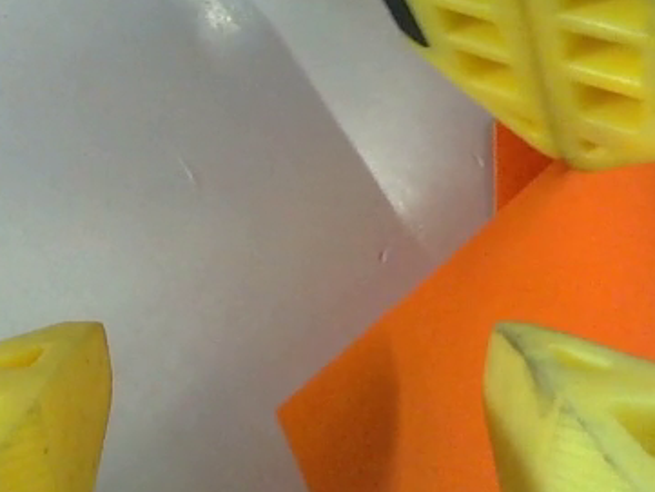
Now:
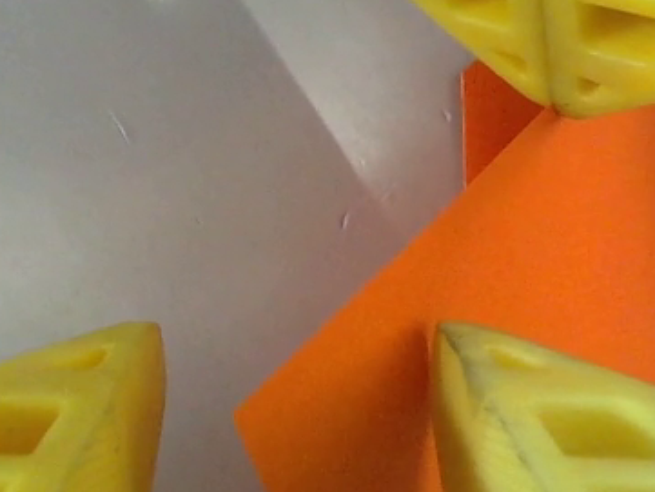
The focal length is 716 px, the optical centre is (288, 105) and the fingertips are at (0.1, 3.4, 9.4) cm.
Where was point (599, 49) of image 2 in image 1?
[594, 117]
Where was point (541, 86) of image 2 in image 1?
[550, 143]
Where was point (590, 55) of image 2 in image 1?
[587, 122]
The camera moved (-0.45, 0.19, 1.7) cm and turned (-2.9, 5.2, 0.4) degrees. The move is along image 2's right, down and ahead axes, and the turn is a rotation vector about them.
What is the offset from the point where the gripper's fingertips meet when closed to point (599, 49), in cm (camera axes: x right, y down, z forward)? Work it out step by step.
Match in image 1: (594, 117)
Lens distortion: small
Corrected for the turn = (594, 117) rotated by (2.9, -5.2, -0.4) degrees = (520, 79)
Shift in x = 520 - 599 = -79 px
Pixels from centre = 520 - 288 = 232 px
Depth = (focal length * move right - pixels from centre * move ahead) / shift = (716 * (-0.45) - 232 * 1.7) / (-79) = (-322.2 - 394.4) / (-79) = -716.6 / (-79) = 9.1 cm
Right of the camera = (x - centre x) * depth / focal length = (599 - 288) * 9.1 / 716 = 4.0 cm
Down from the camera = (y - centre y) * depth / focal length = (49 - 105) * 9.1 / 716 = -0.7 cm
Offset = (right, down, depth) - fingertips = (4.0, -0.7, 9.1) - (0.1, 3.4, 9.4) = (3.9, -4.1, -0.3) cm
If I closed now, would that point be between the fingertips? no
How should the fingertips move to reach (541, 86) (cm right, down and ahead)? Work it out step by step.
Match in image 1: (550, 143)
Lens distortion: small
Corrected for the turn = (550, 143) rotated by (2.9, -5.2, -0.4) degrees = (478, 105)
Shift in x = 478 - 541 = -63 px
Pixels from centre = 478 - 288 = 190 px
Depth = (focal length * move right - pixels from centre * move ahead) / shift = (716 * (-0.45) - 190 * 1.7) / (-63) = (-322.2 - 323) / (-63) = -645.2 / (-63) = 10.2 cm
Right of the camera = (x - centre x) * depth / focal length = (541 - 288) * 10.2 / 716 = 3.6 cm
Down from the camera = (y - centre y) * depth / focal length = (86 - 105) * 10.2 / 716 = -0.3 cm
Offset = (right, down, depth) - fingertips = (3.6, -0.3, 10.2) - (0.1, 3.4, 9.4) = (3.5, -3.7, 0.8) cm
If I closed now, would that point be between the fingertips? no
